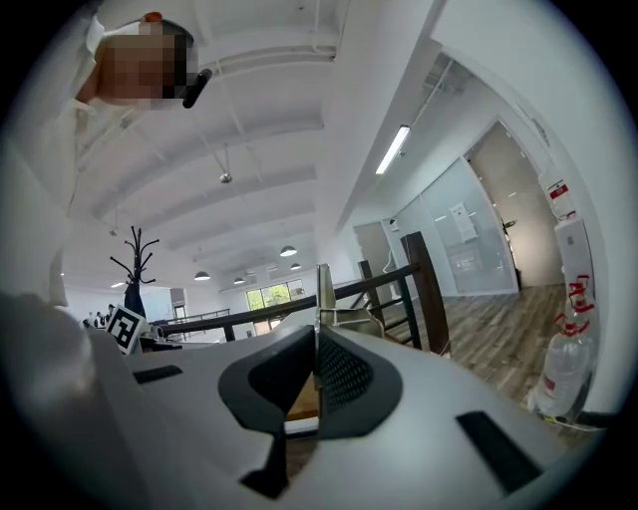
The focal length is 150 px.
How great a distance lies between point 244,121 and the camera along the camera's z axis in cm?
185.2

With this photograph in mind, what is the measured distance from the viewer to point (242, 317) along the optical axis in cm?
98.6

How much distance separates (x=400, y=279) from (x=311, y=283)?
6685 millimetres

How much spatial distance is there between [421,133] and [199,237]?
687.6 centimetres

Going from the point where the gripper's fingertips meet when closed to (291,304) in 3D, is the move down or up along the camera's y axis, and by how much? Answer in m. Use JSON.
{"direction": "down", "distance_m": 0.332}

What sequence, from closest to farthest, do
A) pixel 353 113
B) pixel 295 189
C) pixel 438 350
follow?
pixel 438 350 < pixel 353 113 < pixel 295 189

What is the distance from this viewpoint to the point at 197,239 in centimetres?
441.3

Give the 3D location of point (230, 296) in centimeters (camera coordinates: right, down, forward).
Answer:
(-457.6, 236.9, 702.7)

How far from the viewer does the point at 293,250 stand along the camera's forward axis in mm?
4682

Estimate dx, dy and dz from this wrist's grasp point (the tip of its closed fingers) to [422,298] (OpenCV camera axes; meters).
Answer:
(0.996, 0.399, 1.128)

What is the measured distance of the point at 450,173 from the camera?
6.963ft

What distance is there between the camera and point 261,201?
4115 millimetres

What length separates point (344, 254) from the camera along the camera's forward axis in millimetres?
4094

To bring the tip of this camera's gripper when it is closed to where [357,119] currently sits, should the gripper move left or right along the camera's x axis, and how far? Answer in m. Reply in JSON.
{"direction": "right", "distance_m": 0.430}

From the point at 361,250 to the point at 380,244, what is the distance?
0.63m

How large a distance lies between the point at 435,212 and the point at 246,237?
5.97m

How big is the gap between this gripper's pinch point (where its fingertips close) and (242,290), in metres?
8.34

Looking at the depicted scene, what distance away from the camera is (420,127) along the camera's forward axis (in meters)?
2.17

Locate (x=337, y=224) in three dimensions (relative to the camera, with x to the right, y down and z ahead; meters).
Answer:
(0.399, -0.558, 3.121)

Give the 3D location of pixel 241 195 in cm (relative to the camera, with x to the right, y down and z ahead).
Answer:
(-198.1, -143.1, 351.1)

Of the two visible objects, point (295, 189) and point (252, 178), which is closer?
point (252, 178)

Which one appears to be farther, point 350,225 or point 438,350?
point 350,225

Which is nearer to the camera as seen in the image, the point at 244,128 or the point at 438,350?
the point at 438,350

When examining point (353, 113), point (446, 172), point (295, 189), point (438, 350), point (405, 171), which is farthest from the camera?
point (295, 189)

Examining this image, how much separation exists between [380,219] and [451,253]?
213.3 cm

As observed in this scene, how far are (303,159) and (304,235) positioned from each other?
3944 millimetres

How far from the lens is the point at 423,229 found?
3288 mm
